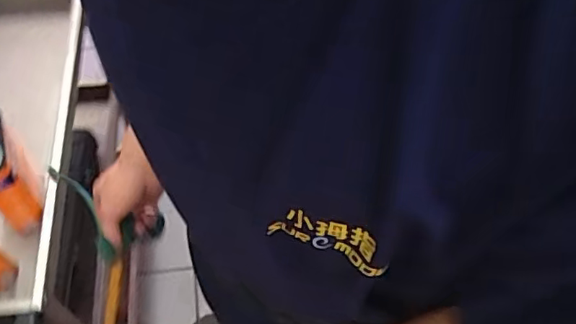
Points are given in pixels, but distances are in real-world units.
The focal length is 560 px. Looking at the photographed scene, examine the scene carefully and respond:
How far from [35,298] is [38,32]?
630 mm

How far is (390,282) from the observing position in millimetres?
323

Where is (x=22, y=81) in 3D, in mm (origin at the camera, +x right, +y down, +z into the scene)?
(-557, -168, 1138)

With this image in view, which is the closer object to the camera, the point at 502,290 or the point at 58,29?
the point at 502,290

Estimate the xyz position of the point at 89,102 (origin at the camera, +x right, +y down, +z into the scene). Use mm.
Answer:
(-492, -147, 1357)

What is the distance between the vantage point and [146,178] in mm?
707

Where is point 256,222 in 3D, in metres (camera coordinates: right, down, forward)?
(-0.019, 0.036, 0.332)

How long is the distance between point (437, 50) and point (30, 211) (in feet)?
2.753

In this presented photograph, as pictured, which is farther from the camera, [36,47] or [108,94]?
[108,94]

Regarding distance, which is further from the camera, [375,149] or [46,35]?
[46,35]

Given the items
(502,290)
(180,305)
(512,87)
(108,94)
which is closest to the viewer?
(512,87)

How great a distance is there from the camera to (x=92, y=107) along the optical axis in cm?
135.9

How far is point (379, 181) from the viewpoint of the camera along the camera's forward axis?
0.251 meters

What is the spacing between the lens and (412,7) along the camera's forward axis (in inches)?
8.19

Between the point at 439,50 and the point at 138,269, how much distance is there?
142.6cm

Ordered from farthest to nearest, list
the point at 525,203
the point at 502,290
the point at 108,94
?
1. the point at 108,94
2. the point at 502,290
3. the point at 525,203

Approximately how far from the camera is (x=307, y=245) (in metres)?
0.320

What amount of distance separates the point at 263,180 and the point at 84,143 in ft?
3.611

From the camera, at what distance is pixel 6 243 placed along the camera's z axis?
0.934 meters

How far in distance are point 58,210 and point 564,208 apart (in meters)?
0.836

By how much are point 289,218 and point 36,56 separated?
1.049m

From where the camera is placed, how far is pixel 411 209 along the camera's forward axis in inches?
10.16

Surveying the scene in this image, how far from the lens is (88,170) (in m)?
1.270
